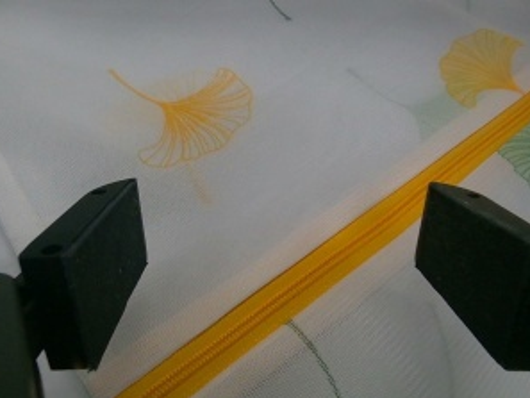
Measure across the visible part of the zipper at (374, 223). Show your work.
Actual size ~ 1.2 cm
Edge pixels: (366, 212), (388, 242)
Size in pixels = sqrt((388 - 366)**2 + (242 - 212)**2) = 37 px
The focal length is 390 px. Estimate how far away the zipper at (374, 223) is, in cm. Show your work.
Distance = focal length * actual size / size in pixels = 390 * 1.2 / 37 = 12.6 cm
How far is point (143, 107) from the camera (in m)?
0.150
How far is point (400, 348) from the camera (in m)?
0.110
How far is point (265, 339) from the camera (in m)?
0.110
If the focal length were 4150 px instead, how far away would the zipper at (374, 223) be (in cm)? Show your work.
Distance = focal length * actual size / size in pixels = 4150 * 1.2 / 37 = 134.6 cm
